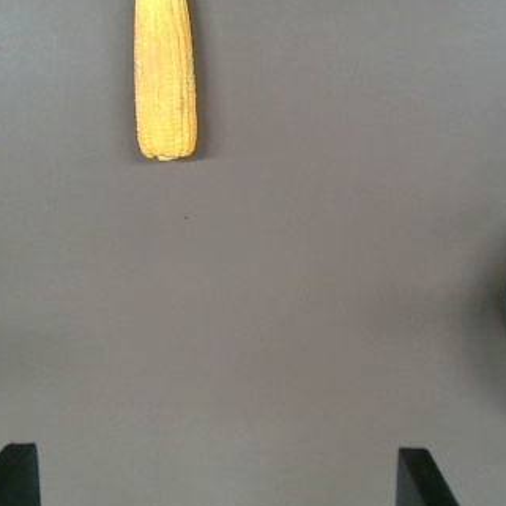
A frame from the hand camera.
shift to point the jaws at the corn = Left by 69 millimetres; up by 177 millimetres.
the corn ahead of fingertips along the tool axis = 360 millimetres.
